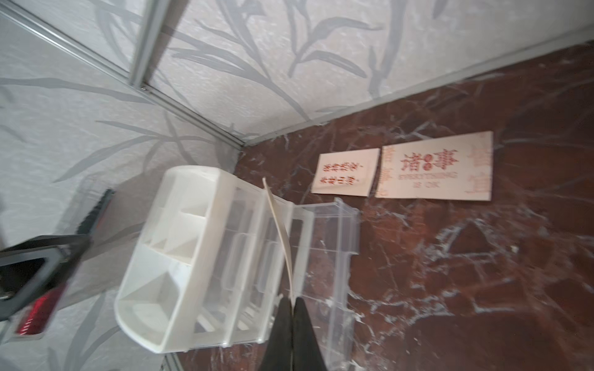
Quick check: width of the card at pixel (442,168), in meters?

0.091 m

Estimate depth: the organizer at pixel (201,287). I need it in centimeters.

28.3 cm

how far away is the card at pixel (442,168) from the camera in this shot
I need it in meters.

0.309 m

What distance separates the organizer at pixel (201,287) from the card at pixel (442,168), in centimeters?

38.0 cm

